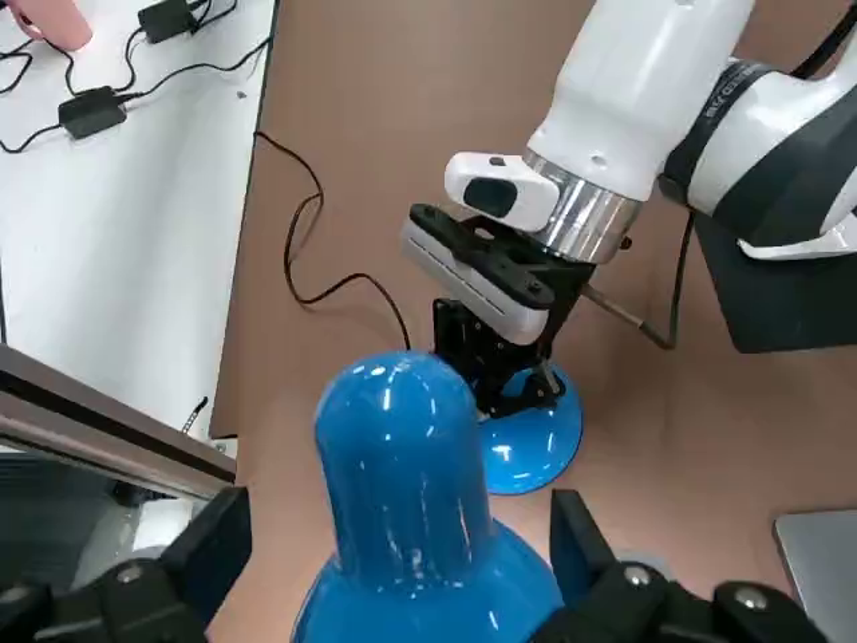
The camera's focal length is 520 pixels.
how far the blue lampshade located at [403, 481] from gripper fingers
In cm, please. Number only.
1.2
